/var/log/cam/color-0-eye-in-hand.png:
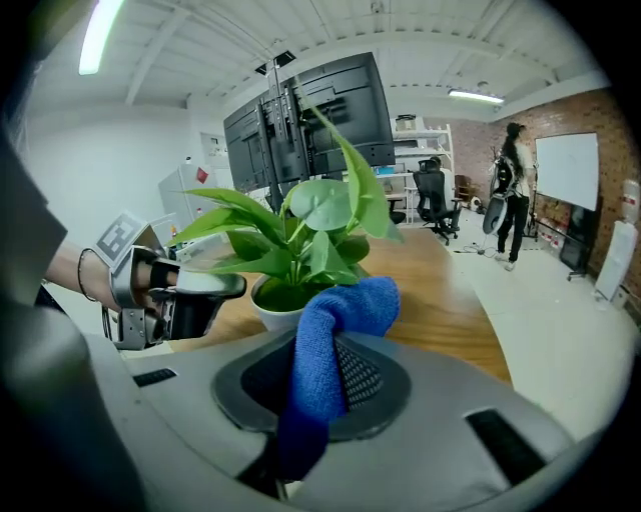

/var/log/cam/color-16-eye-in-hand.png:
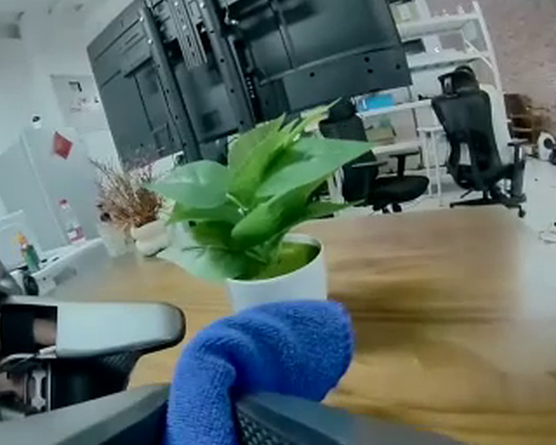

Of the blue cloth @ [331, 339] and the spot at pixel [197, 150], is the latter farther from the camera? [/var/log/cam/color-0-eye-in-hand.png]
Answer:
Yep
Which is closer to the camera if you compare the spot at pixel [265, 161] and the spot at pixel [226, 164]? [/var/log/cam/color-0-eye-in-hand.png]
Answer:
The spot at pixel [265, 161]
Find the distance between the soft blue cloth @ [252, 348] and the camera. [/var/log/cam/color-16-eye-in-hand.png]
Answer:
0.10 meters
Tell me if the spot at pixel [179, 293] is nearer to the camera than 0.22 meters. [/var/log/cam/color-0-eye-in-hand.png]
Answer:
Yep
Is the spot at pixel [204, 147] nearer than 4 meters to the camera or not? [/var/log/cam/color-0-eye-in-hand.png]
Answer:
Yep
